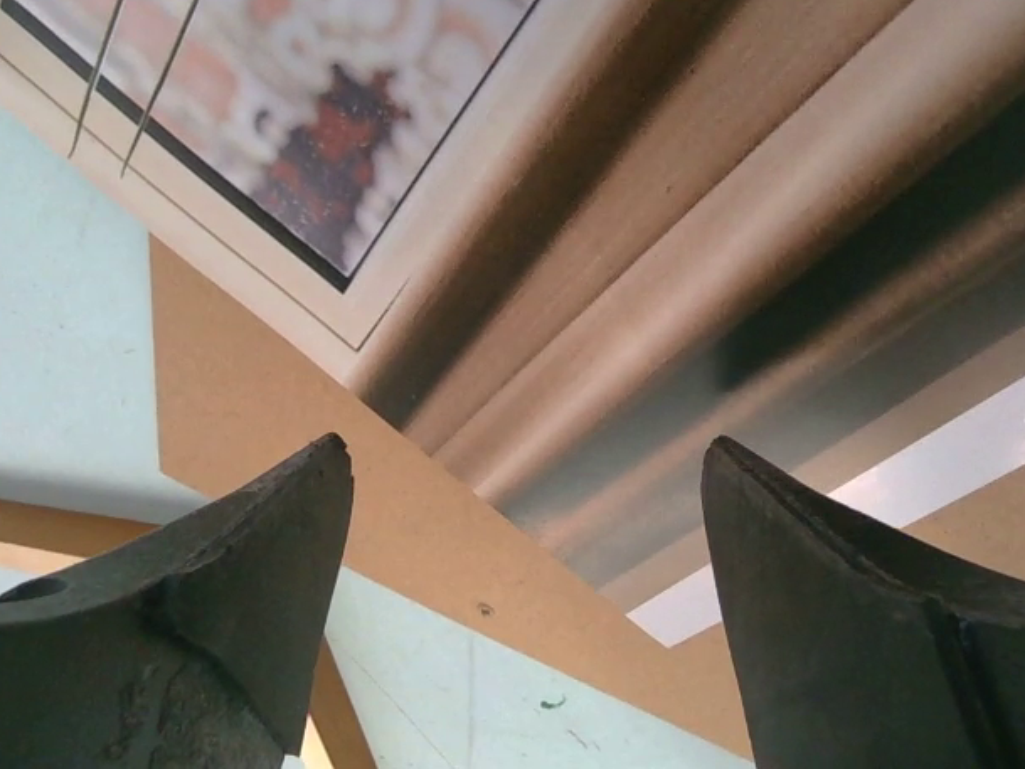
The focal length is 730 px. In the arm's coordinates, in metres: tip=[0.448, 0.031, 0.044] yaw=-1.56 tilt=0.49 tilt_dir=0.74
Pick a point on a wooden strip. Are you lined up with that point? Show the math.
Wooden strip: at (1000, 15)
Spot straight below the gripper: (563, 383)
Error right in the image ~ 0.069 m
Error up in the image ~ 0.081 m
Image right, in the arm's axes = (cos(yaw), sin(yaw)) = (cos(-1.56), sin(-1.56)) = (0.011, -1.000)
Image up, in the arm's axes = (-sin(yaw), cos(yaw)) = (1.000, 0.011)
Move = error right * image right + error up * image up = 0.069 * (0.011, -1.000) + 0.081 * (1.000, 0.011) = (0.082, -0.068) m
Target = tip + move = (0.448, 0.031) + (0.082, -0.068) = (0.530, -0.037) m
Length of the move = sqrt(0.082**2 + (-0.068)**2) = 0.107 m
Lined up (within 0.02 m)? 0.107 >= 0.02, so no
